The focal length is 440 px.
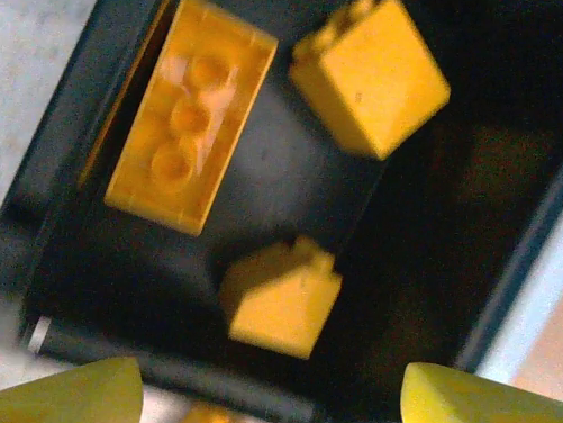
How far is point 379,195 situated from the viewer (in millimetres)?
178

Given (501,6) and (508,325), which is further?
(501,6)

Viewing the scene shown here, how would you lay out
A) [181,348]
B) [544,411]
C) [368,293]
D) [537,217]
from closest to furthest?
[544,411]
[537,217]
[181,348]
[368,293]

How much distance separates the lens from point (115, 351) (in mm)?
126

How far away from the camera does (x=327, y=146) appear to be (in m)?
0.17

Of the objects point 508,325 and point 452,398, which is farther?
point 508,325

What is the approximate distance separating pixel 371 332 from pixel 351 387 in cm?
2.0

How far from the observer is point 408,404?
90mm

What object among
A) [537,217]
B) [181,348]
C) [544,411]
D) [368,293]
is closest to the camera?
[544,411]

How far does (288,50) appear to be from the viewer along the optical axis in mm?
162

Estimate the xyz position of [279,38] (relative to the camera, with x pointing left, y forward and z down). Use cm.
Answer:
(0.1, 16.0, -6.3)

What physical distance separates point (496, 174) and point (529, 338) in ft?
0.15

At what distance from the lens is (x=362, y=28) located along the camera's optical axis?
13.9 cm

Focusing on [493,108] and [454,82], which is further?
[454,82]

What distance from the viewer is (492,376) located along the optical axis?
0.12 metres

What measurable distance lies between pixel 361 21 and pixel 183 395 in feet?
0.43

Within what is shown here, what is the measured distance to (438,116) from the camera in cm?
16.6

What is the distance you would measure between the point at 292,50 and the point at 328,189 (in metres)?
0.06

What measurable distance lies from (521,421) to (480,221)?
7.1 cm

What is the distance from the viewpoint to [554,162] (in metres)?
0.12

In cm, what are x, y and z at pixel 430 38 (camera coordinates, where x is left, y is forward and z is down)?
(-5.9, 17.6, -6.8)

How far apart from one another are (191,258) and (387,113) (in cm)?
8.8

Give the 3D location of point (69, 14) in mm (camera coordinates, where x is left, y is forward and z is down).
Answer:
(70, 141, -65)
